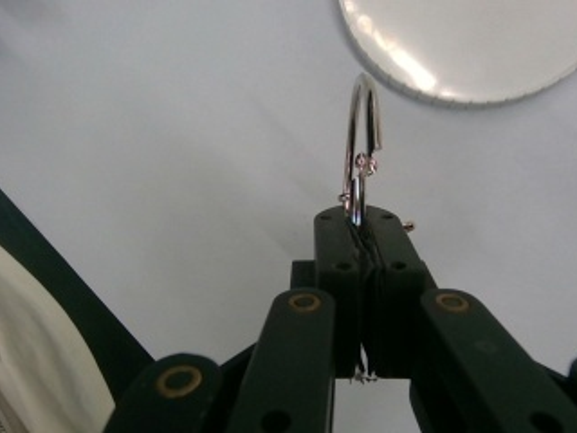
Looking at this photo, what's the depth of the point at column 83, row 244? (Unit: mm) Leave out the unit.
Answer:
302
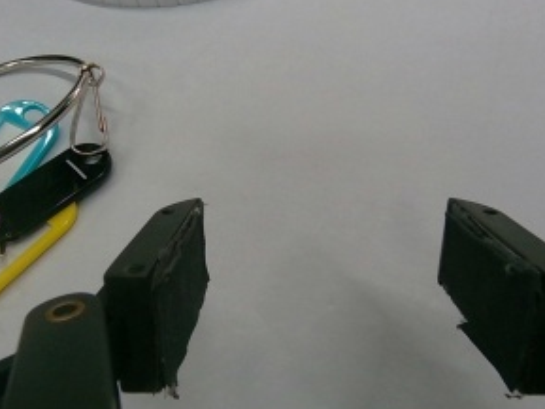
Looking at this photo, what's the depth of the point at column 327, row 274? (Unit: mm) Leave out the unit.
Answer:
132
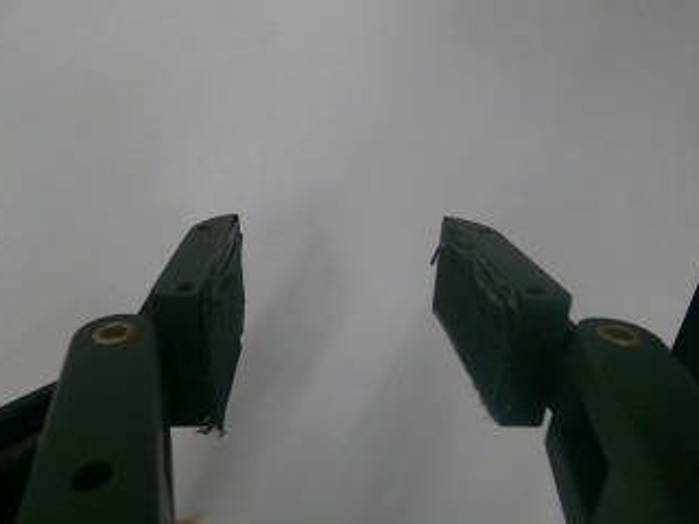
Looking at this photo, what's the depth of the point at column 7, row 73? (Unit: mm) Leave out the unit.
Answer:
145
